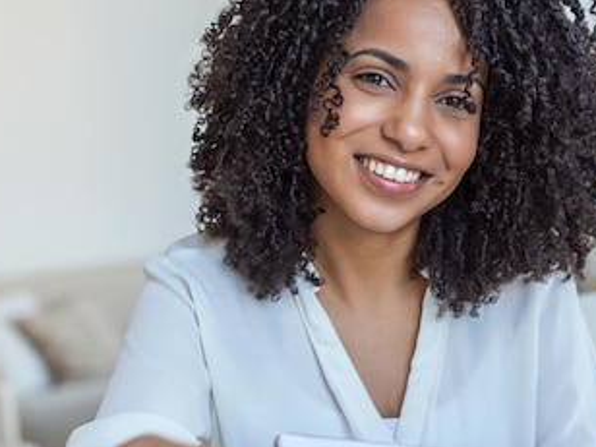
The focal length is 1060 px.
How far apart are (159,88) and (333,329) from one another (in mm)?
4176

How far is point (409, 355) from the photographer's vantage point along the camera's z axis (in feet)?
3.72

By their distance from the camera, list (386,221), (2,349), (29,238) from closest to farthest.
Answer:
(386,221)
(2,349)
(29,238)

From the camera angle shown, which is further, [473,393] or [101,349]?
[101,349]

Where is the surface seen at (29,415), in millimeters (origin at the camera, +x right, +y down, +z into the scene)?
(-893, 641, 3579)

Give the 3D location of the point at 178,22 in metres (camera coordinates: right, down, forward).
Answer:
(-0.57, -0.96, 5.21)

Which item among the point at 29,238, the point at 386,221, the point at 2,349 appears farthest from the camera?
the point at 29,238

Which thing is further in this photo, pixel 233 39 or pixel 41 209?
pixel 41 209

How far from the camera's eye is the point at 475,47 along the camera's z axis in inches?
40.9

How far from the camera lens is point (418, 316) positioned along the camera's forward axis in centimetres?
115

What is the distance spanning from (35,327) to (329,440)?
3462 mm

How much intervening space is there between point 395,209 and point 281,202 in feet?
0.50

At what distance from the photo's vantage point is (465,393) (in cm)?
109

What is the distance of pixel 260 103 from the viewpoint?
1130 mm

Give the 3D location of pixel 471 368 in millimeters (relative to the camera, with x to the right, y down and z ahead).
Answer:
(182, 152, 1103)

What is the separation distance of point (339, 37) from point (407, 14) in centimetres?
7

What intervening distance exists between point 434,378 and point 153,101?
419cm

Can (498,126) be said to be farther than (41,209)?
No

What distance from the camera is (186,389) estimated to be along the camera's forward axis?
1.01m

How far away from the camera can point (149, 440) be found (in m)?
0.62

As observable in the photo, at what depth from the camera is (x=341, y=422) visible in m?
1.05

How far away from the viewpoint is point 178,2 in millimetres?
5210

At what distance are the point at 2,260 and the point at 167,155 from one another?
2.98 feet
